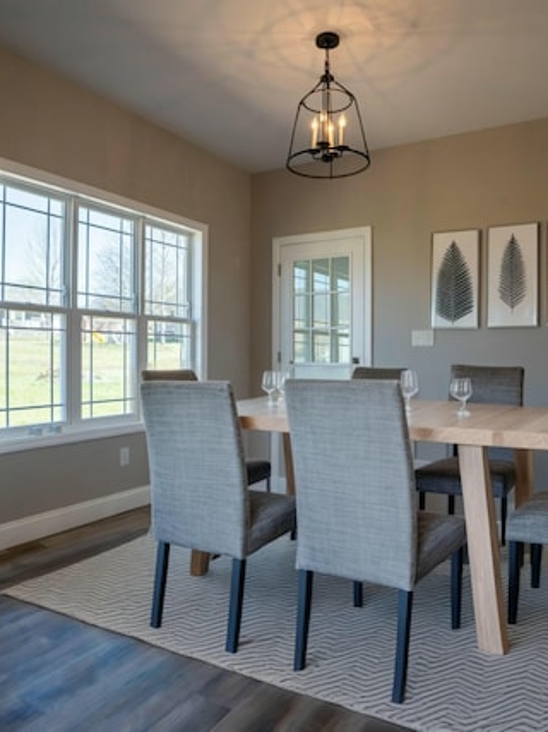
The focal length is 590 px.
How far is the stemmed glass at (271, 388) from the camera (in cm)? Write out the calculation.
Edges: (271, 369), (270, 406)
Real size ≈ 16.6 cm
Size in the image = √((271 − 270)² + (406 − 369)²) = 37 px
Distance from the camera = focal length × real size / size in the image = 590 × 16.6 / 37 = 264.7 cm
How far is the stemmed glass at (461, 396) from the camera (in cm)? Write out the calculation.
Edges: (461, 377), (461, 416)
Real size ≈ 15.6 cm
Size in the image = 416 − 377 = 39 px
Distance from the camera = focal length × real size / size in the image = 590 × 15.6 / 39 = 236.0 cm
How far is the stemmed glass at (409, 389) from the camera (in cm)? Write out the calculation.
Edges: (405, 369), (410, 410)
Real size ≈ 17.2 cm
Size in the image = √((410 − 405)² + (410 − 369)²) = 41 px
Distance from the camera = focal length × real size / size in the image = 590 × 17.2 / 41 = 247.5 cm
